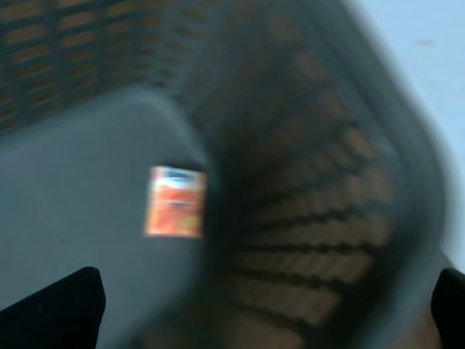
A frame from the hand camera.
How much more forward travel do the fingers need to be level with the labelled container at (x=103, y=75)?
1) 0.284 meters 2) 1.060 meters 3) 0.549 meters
1) 0.284 meters
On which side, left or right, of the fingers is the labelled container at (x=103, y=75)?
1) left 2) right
1) left
